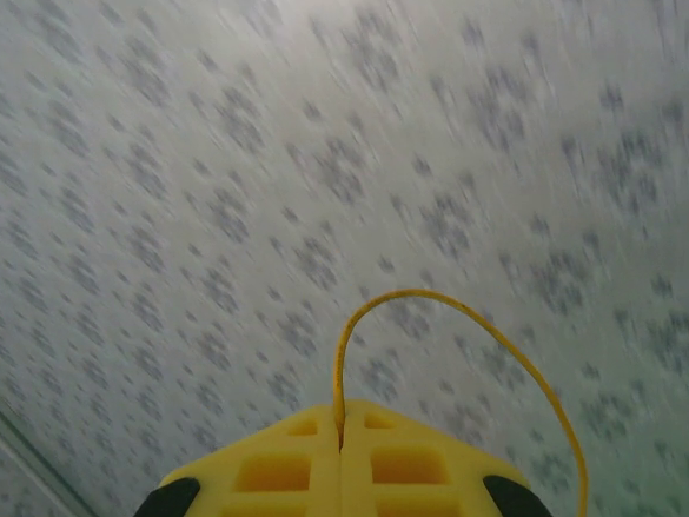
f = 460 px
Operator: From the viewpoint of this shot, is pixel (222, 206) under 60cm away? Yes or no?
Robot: Yes.
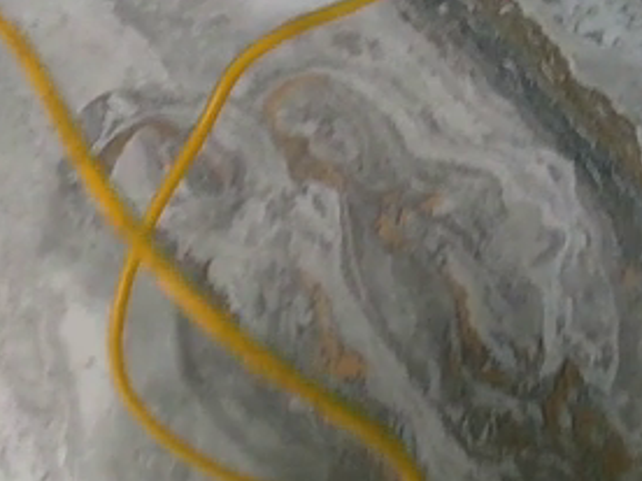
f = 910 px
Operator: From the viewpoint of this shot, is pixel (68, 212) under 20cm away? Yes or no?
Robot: Yes.
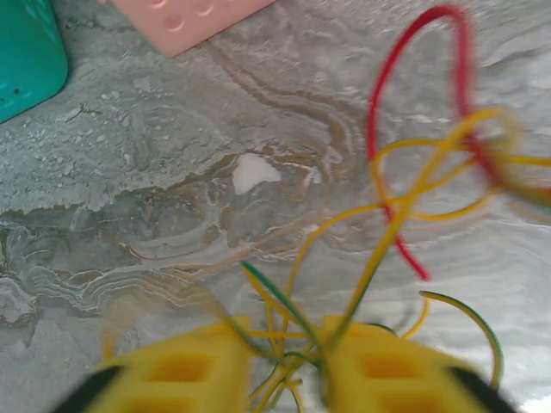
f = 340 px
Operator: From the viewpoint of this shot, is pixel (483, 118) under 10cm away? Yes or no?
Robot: No.
